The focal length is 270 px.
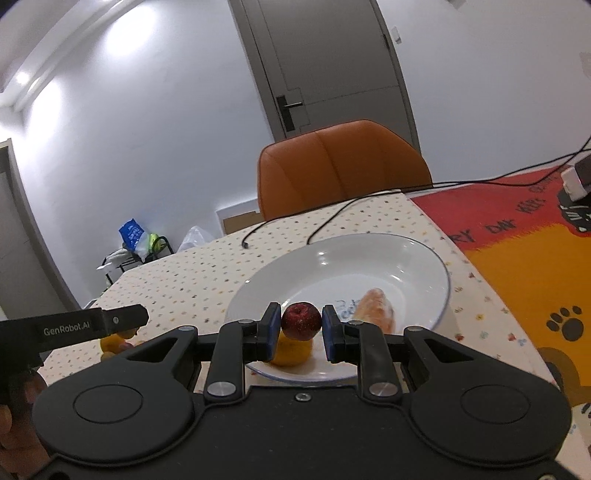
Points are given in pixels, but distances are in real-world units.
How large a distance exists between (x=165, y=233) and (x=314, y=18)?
1.837 m

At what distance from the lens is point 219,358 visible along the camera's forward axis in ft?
0.231

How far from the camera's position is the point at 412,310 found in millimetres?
227

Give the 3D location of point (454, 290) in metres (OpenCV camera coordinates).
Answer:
(0.146, 0.045, 0.238)

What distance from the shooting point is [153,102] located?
1.505 meters

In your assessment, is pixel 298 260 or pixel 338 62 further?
pixel 338 62

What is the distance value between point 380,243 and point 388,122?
1545 mm

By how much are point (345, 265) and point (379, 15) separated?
1.807m

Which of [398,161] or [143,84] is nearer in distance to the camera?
[398,161]

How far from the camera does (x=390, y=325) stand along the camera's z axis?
21.2 centimetres

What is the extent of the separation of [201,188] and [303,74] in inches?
39.41

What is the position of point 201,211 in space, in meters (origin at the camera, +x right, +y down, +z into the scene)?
(-0.718, -0.230, 1.831)

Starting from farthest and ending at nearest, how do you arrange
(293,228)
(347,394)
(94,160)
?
1. (94,160)
2. (293,228)
3. (347,394)

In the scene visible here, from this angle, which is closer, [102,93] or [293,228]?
[293,228]

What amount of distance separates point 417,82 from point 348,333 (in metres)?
1.640

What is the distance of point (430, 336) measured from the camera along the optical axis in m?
0.082

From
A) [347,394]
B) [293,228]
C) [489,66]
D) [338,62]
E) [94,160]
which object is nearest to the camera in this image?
[347,394]

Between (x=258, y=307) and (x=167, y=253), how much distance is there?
1.902m

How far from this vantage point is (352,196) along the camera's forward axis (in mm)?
738

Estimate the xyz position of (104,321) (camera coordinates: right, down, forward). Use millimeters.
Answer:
(-123, 47, 132)

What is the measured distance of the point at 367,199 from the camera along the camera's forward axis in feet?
1.754

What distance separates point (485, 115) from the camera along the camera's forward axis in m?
0.802

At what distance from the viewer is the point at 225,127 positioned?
5.268 ft
